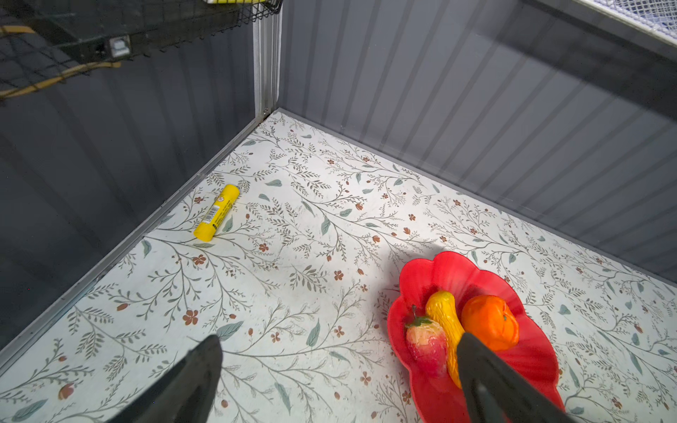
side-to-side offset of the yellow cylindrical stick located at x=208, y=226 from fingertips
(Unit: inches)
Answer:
7.5 in to the left, more or less.
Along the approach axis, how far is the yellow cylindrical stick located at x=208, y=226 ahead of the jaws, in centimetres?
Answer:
Estimated 24.7 cm.
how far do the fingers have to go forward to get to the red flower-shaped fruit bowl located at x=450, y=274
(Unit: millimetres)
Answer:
Approximately 251 mm.
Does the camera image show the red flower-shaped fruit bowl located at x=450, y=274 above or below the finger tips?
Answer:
The red flower-shaped fruit bowl located at x=450, y=274 appears above the finger tips in the camera image.
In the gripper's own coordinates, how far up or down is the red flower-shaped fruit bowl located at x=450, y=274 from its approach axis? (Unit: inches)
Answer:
Shift 7.1 in down.
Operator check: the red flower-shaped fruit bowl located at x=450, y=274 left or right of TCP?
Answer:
From what I can see, right.
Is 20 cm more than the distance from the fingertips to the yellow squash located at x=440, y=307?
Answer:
No
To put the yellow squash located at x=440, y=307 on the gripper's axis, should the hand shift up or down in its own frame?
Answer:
It's down in the gripper's frame.
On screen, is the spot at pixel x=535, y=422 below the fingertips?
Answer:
Yes.
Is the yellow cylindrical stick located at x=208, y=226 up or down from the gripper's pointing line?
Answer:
It's down in the gripper's frame.
